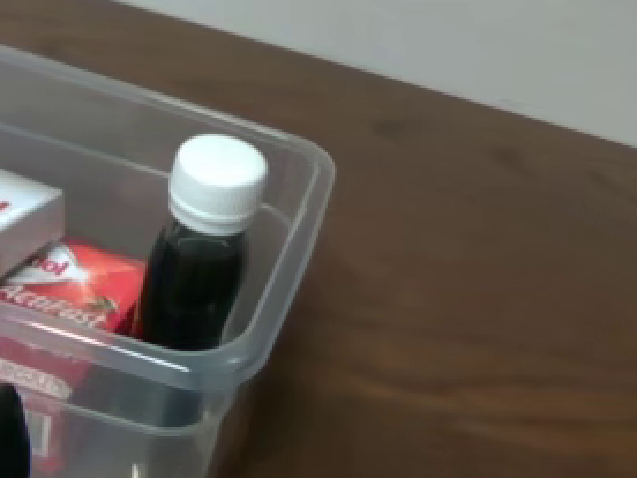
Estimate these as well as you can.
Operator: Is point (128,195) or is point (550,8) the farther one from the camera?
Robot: point (550,8)
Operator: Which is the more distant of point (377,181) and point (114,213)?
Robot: point (377,181)
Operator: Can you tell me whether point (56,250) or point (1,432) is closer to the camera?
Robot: point (1,432)
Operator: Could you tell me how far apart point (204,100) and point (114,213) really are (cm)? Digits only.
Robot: 19.4
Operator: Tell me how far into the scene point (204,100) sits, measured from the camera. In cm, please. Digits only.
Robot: 50.6
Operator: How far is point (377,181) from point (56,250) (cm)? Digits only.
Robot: 22.4
